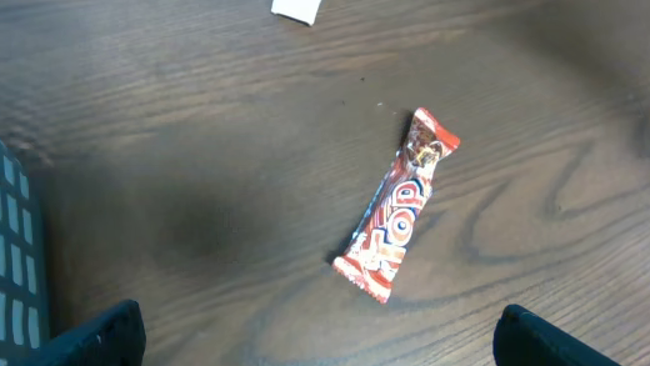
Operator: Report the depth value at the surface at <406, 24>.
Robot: 47.7 centimetres
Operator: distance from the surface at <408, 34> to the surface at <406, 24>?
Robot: 1.6 centimetres
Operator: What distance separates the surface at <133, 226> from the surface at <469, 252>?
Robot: 29.1 centimetres
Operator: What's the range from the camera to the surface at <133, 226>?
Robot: 33.7 centimetres
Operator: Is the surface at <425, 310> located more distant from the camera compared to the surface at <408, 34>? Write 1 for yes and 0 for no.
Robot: 0
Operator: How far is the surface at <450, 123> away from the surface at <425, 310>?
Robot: 19.4 centimetres
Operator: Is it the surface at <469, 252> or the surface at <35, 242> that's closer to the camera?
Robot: the surface at <35, 242>
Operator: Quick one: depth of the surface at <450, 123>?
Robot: 42.2 centimetres
